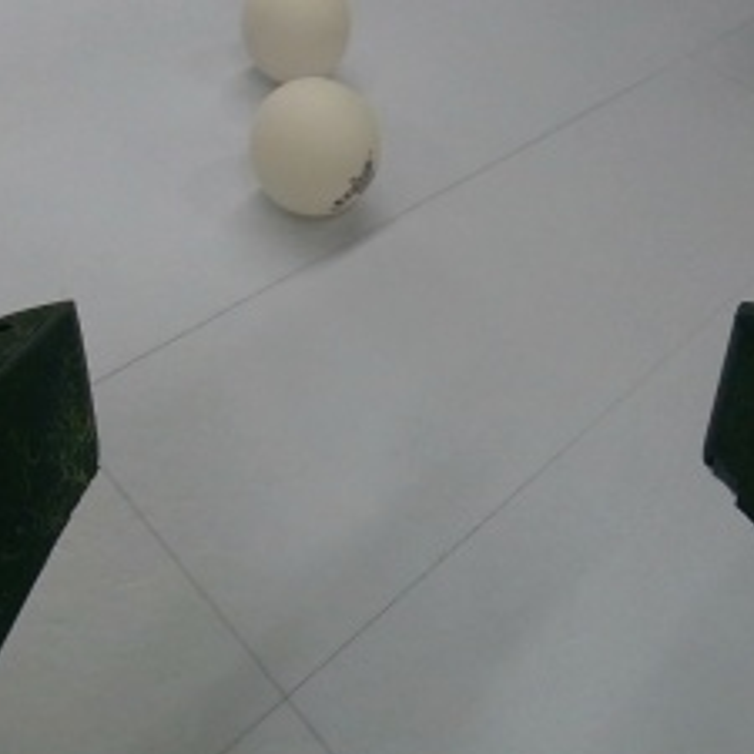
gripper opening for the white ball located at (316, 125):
3.6 cm.
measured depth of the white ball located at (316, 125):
20.7 cm.
